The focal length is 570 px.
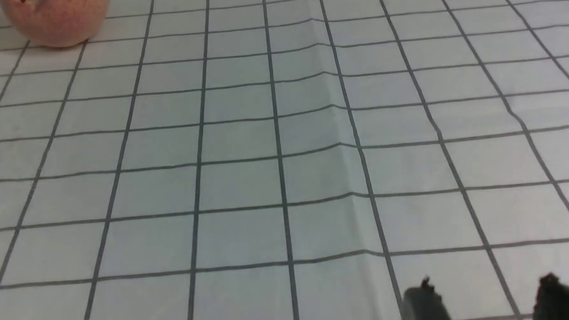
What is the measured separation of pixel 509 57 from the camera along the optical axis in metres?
0.408

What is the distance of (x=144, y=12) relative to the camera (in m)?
0.492

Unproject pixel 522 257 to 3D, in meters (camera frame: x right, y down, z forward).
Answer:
(0.114, 0.047, 0.279)

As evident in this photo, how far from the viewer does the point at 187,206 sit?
0.315 m

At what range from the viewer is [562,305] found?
0.346 ft

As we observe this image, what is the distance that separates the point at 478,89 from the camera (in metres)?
0.382

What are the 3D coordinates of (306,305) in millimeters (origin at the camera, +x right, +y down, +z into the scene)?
(10, 67, 263)

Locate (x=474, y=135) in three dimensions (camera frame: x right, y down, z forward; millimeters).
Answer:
(113, -14, 348)

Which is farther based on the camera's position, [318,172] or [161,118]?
[161,118]

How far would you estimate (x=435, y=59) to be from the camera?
41.2 centimetres

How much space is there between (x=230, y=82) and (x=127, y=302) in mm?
187

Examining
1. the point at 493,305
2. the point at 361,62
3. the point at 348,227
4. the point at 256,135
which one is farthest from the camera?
the point at 361,62

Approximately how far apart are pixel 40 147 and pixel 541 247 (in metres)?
0.294

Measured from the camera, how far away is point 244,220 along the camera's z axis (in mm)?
306

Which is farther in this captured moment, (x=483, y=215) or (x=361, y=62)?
(x=361, y=62)

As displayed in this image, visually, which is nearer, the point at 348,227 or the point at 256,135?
the point at 348,227

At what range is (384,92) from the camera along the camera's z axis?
0.386 metres

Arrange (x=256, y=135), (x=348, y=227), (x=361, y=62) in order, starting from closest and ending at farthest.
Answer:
(x=348, y=227) < (x=256, y=135) < (x=361, y=62)

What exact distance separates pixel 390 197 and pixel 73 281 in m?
0.170

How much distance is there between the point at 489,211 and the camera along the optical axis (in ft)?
0.991

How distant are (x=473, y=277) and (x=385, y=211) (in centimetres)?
5.6

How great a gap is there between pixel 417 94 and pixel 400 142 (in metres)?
0.050

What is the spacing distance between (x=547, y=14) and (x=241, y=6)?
0.237m
